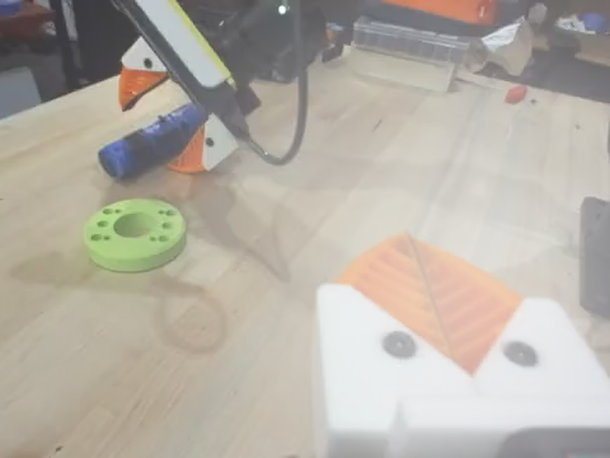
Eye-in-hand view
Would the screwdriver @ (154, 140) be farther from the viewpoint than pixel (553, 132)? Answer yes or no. no
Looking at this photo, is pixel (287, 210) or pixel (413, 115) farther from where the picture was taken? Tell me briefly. Pixel (413, 115), I'd say.
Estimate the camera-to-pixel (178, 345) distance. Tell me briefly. That's 34.4 cm.
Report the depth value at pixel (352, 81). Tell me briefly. 82.5 cm or so.
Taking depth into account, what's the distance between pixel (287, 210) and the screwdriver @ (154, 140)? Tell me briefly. Estimated: 17.5 cm.
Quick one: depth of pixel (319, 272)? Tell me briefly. It's 42.2 cm away.
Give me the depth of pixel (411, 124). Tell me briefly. That's 70.1 cm.
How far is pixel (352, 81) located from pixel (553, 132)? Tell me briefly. They're about 33.5 cm apart.
